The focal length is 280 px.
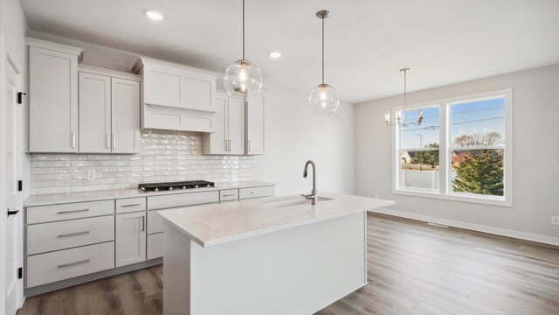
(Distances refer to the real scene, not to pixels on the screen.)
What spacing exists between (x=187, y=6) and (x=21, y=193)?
2217mm

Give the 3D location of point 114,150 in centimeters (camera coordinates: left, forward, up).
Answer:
(190, 317, 8)

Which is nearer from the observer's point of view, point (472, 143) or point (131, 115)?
point (131, 115)

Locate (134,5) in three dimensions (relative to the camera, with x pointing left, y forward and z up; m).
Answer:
(1.31, 2.48, 1.37)

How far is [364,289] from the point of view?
2.72 m

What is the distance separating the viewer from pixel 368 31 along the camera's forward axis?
2951 millimetres

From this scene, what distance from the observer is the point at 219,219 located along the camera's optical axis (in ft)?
6.19

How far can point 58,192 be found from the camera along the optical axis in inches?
120

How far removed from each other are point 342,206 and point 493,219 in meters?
3.83

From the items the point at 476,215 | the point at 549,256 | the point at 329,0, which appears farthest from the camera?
the point at 476,215

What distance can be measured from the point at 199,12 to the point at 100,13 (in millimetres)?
929

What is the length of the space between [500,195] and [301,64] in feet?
13.1

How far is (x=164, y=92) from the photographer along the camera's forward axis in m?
3.37

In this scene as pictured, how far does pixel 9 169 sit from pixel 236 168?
2859 millimetres

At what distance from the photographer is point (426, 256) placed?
140 inches

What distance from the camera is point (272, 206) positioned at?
2547 millimetres

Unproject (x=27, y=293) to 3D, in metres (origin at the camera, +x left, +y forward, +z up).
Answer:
(2.33, 2.55, -1.26)

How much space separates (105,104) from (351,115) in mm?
5219

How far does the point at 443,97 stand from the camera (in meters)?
5.20

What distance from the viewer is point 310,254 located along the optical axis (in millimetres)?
2275

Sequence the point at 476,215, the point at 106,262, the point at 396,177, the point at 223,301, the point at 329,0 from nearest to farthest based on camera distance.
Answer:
the point at 223,301, the point at 329,0, the point at 106,262, the point at 476,215, the point at 396,177

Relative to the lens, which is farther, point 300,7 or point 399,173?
point 399,173

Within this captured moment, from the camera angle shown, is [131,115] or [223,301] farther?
[131,115]
